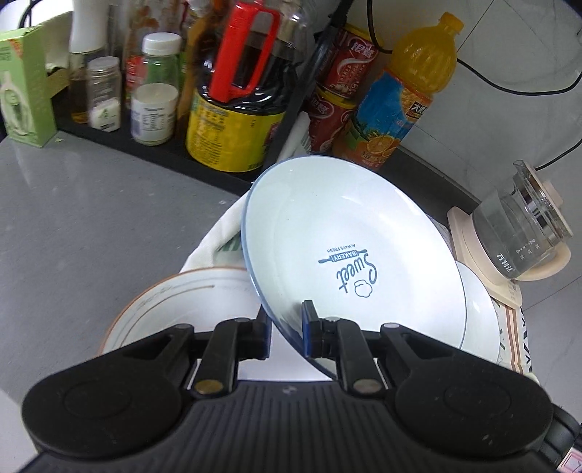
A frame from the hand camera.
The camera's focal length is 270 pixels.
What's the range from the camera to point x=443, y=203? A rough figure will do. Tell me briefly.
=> Point x=443, y=203 appears at a camera distance of 44 cm.
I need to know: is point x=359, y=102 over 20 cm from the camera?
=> yes
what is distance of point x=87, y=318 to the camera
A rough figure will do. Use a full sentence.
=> Relative to the camera, point x=87, y=318 sits at a depth of 17 cm.
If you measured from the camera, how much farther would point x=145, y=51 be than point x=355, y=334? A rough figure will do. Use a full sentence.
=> The offset in depth of point x=145, y=51 relative to point x=355, y=334 is 10 cm.
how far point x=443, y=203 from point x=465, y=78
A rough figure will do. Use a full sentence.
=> Measured in 3D, the distance from point x=443, y=203 to point x=465, y=78 is 23 cm.
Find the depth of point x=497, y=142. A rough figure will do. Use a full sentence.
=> From where the picture was taken, point x=497, y=142 is about 35 cm away.
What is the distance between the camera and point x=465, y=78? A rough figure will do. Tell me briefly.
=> The scene depth at point x=465, y=78 is 29 cm.
